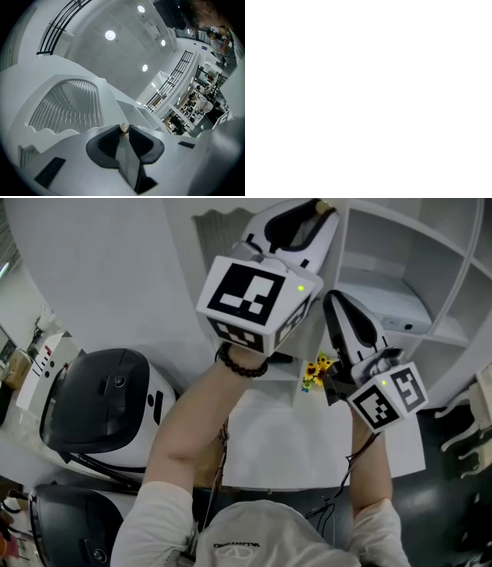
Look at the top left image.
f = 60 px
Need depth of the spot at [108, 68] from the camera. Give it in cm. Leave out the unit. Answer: 419
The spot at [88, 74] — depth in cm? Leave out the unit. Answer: 126
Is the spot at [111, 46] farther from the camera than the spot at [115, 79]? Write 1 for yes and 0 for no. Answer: 0
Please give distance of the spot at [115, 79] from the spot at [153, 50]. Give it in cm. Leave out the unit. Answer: 463
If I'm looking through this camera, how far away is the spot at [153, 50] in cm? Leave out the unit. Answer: 420
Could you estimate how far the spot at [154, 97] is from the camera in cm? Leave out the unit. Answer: 494
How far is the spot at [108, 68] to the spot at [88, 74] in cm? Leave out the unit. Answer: 338
